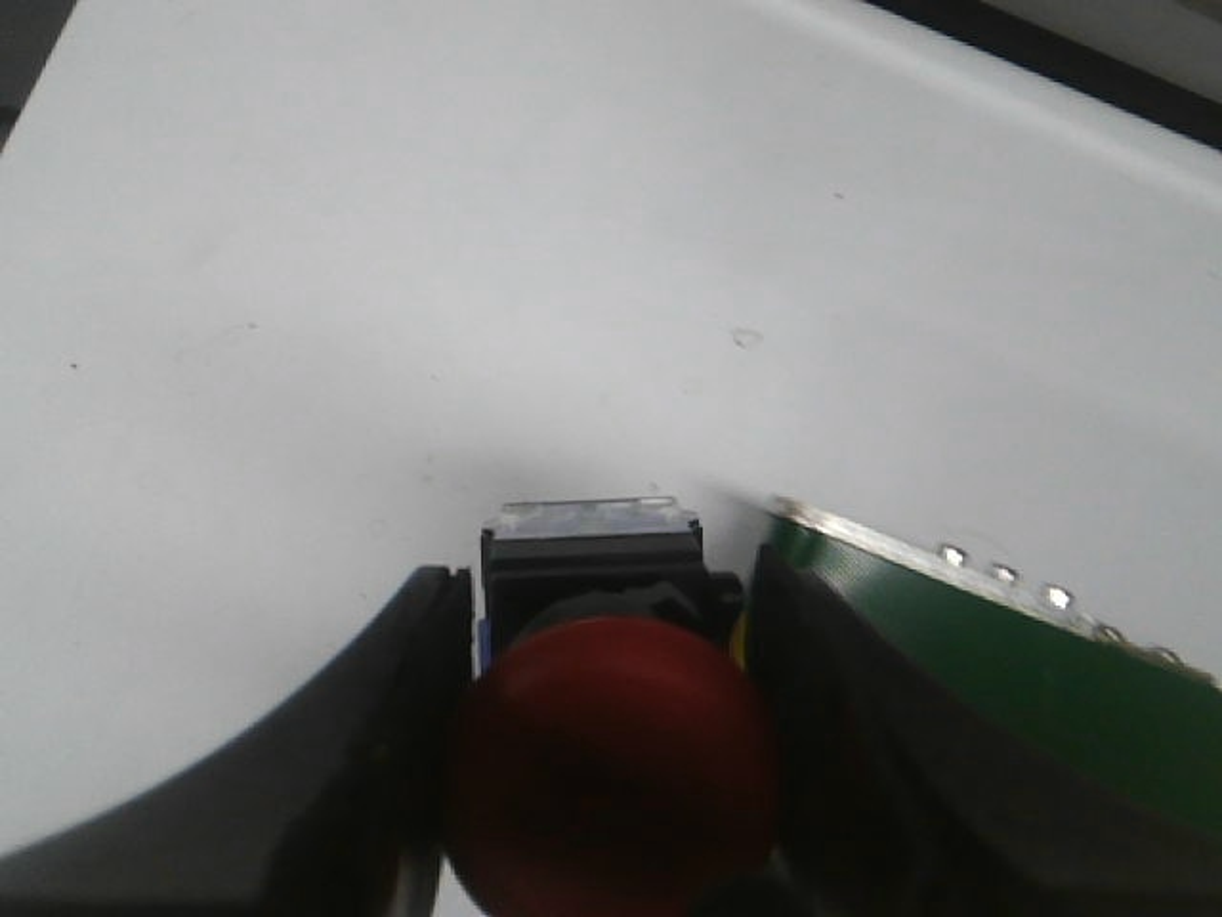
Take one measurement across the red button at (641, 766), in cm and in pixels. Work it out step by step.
Physical size ≈ 3.6 cm
Endpoints: (449, 766), (774, 766)
Apparent size = 774 − 449 = 325 px
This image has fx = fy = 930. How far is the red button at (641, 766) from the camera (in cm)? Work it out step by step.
Distance = focal length × physical size ÷ apparent size = 930 × 3.6 ÷ 325 = 10.3 cm
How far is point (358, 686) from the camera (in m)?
0.089
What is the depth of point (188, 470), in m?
0.280
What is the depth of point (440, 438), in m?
0.286
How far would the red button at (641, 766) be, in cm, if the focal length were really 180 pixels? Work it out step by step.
Distance = focal length × physical size ÷ apparent size = 180 × 3.6 ÷ 325 = 2.0 cm
